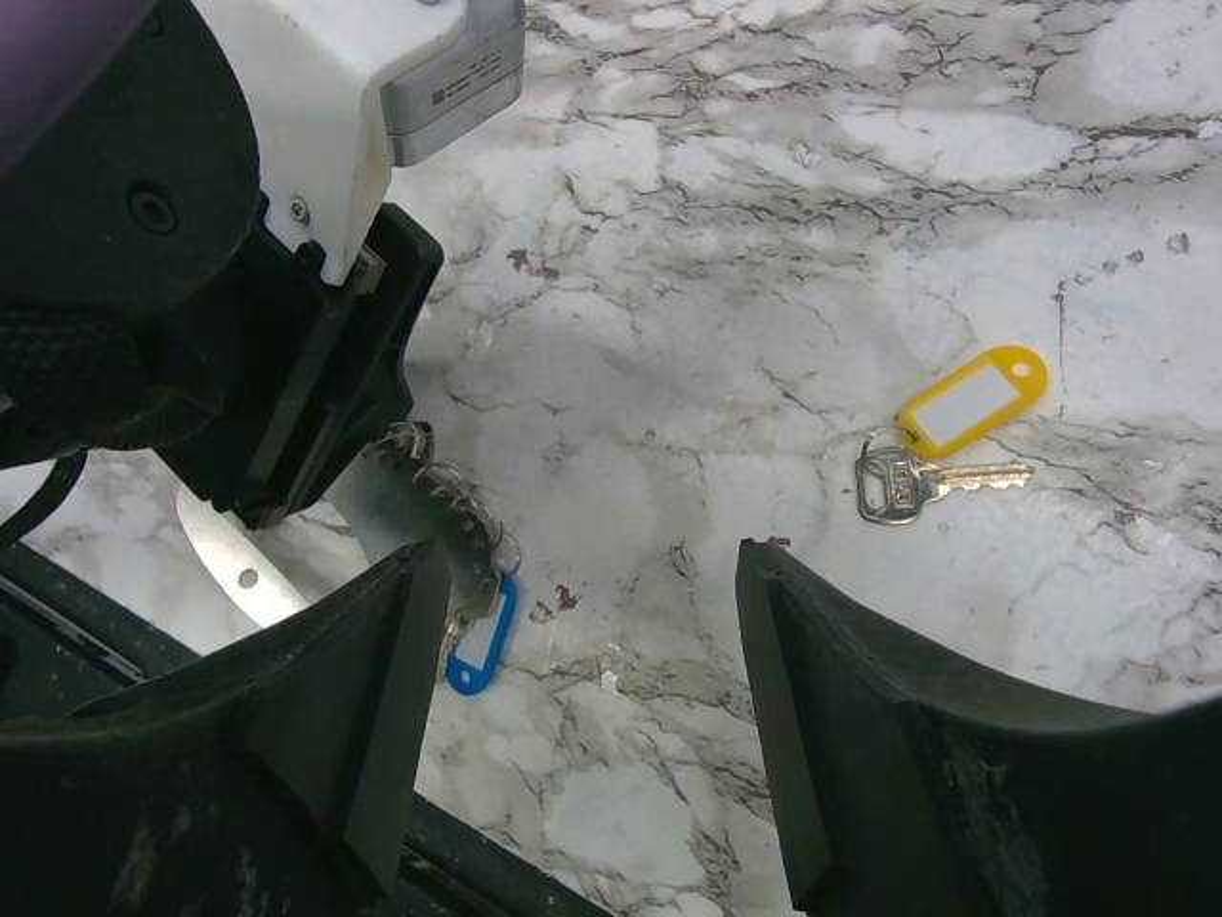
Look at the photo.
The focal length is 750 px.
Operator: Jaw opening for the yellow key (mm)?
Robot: 21
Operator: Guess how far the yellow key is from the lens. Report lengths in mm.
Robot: 236
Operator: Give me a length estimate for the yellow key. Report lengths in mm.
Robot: 48
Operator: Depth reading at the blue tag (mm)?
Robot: 284
